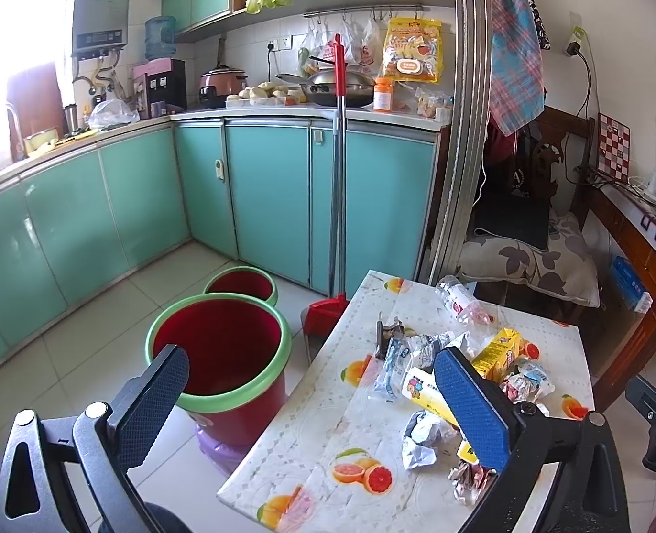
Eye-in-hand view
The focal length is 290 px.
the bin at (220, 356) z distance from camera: 58.8 cm
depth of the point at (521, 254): 71.6 cm
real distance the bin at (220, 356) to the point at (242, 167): 82.3 cm
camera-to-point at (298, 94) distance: 112.1 cm
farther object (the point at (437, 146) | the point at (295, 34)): the point at (295, 34)
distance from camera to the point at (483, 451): 7.0 cm
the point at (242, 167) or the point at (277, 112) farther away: the point at (242, 167)
